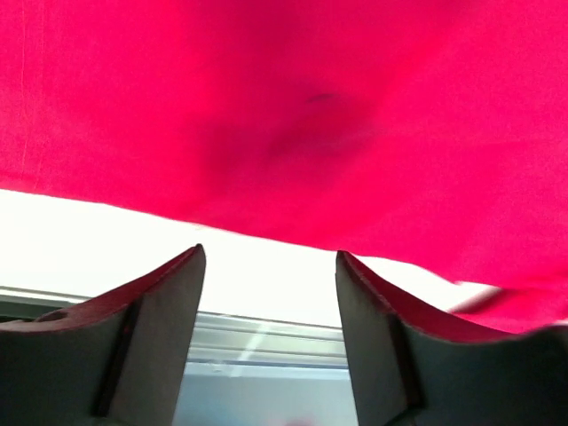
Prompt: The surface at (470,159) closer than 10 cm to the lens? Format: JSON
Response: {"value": false}

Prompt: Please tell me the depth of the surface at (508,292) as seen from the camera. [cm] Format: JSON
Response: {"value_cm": 34.3}

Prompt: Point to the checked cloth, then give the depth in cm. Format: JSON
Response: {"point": null, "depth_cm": null}

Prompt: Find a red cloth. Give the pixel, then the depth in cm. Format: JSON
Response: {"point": [311, 106], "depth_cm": 17.8}

